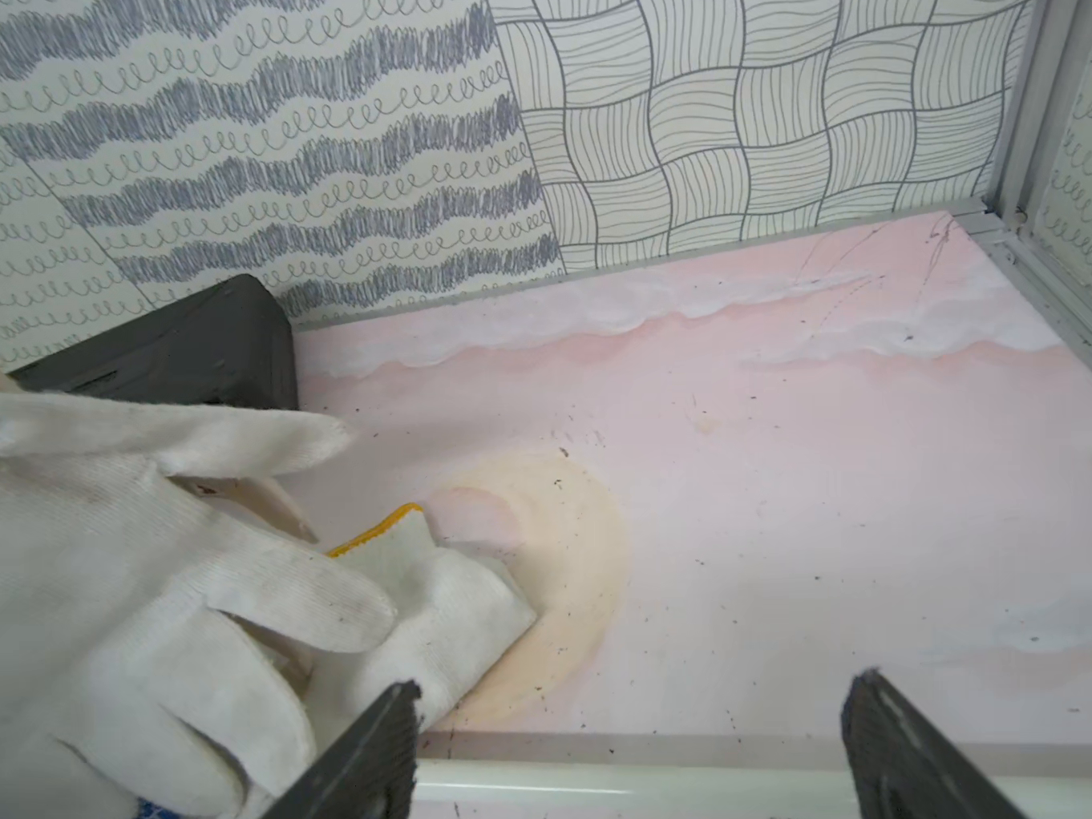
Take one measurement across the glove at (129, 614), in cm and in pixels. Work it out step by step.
True size ≈ 14.9 cm
Endpoints: (129, 404), (129, 816)
Size in the image = 816 - 404 = 412 px
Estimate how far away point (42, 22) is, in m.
0.382
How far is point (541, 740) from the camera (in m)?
0.231
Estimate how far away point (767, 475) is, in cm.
30.0
